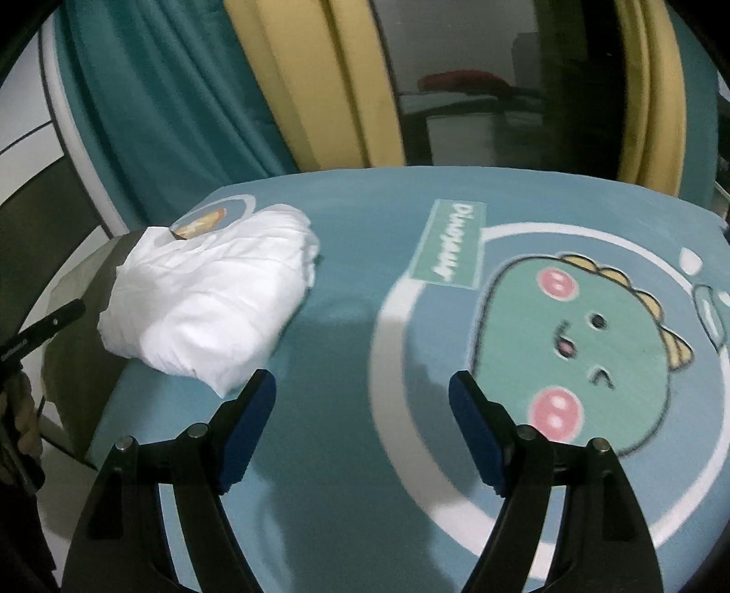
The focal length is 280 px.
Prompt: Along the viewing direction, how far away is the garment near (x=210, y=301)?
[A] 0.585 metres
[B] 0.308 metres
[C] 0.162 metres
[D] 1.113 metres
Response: C

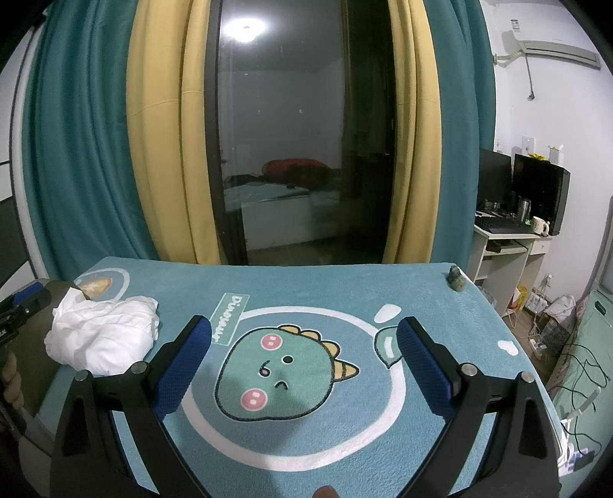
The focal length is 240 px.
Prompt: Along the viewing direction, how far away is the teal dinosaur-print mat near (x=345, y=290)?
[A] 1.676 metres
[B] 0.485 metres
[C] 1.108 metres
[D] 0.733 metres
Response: B

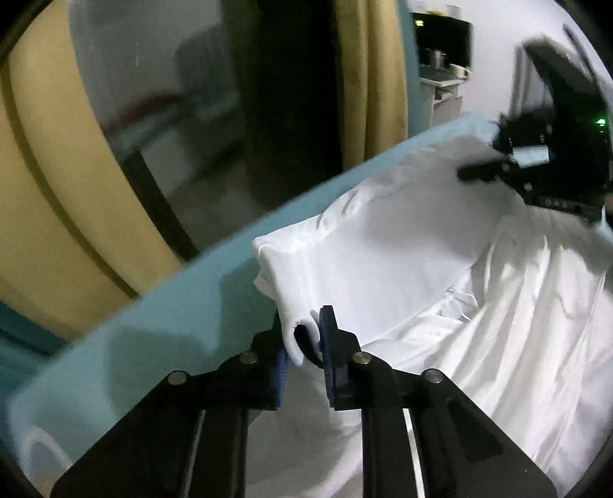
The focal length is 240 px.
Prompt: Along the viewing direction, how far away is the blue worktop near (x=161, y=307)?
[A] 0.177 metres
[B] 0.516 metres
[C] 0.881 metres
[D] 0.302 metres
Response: A

